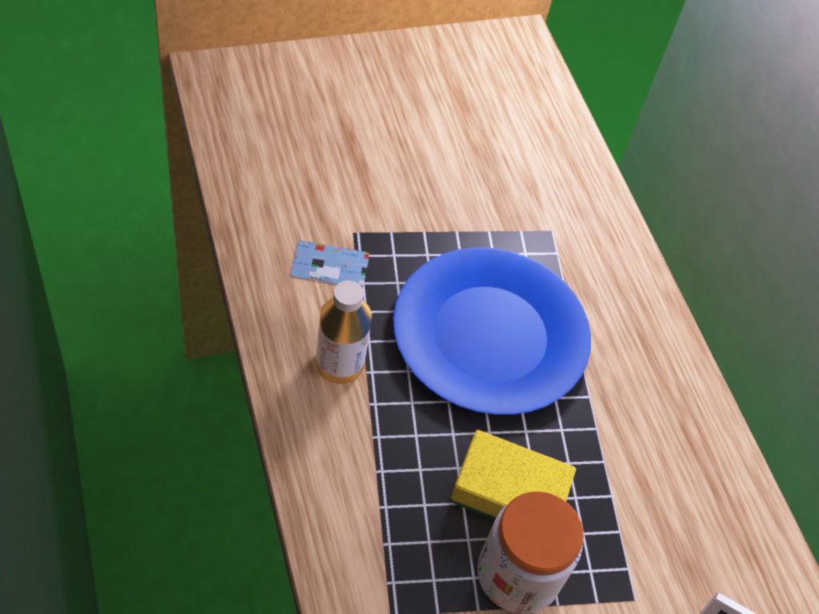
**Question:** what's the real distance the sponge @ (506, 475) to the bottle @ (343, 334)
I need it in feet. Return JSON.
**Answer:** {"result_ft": 0.7}

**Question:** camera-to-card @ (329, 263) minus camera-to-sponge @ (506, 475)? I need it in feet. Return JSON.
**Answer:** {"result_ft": 0.6}

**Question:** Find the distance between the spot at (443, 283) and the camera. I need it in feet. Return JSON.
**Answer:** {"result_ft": 4.3}

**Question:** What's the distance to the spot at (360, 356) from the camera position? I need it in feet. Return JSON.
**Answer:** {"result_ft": 3.9}

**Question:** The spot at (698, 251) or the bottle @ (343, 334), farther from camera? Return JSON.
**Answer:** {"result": "spot at (698, 251)"}

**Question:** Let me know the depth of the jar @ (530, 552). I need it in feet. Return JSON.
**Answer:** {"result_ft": 3.3}

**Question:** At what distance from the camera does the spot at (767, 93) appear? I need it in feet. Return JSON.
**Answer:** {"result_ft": 5.1}

